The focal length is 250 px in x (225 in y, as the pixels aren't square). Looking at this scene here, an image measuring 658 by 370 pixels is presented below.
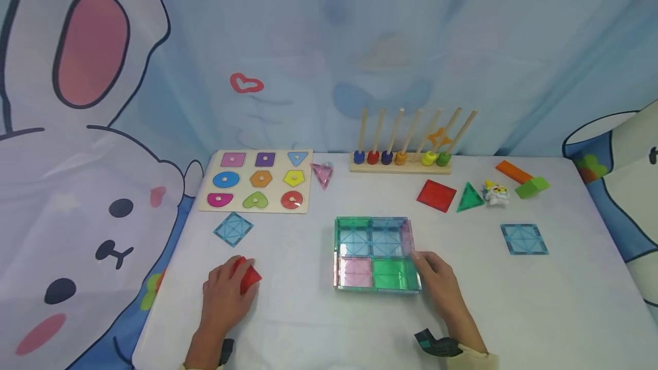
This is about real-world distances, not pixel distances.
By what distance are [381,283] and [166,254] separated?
499 mm

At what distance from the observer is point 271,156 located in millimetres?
729

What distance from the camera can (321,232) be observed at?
0.604 m

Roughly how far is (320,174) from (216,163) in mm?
319

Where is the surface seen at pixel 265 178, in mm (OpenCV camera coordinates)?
(-154, -20, 695)

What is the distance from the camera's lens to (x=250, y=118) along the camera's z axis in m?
0.630

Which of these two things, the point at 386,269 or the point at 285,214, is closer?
the point at 386,269

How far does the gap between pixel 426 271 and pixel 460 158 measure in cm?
37.7

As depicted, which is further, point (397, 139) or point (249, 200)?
point (249, 200)

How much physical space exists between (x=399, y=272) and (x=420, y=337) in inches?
5.91

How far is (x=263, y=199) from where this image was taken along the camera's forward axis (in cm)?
66.0

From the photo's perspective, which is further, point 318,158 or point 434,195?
point 318,158

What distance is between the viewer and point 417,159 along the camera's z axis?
647mm

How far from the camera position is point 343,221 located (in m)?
0.579

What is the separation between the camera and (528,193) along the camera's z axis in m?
0.560

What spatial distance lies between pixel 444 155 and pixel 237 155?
580mm

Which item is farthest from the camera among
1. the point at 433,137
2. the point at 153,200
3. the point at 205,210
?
the point at 205,210

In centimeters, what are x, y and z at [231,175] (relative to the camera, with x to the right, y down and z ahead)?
(-25.4, -2.8, 70.8)

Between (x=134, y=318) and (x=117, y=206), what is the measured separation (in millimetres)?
272

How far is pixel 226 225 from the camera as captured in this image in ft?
2.082

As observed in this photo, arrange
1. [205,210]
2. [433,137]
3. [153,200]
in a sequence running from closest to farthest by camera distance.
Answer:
1. [153,200]
2. [433,137]
3. [205,210]

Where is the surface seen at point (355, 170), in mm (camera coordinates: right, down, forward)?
(97, -44, 678)

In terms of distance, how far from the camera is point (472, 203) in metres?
0.597
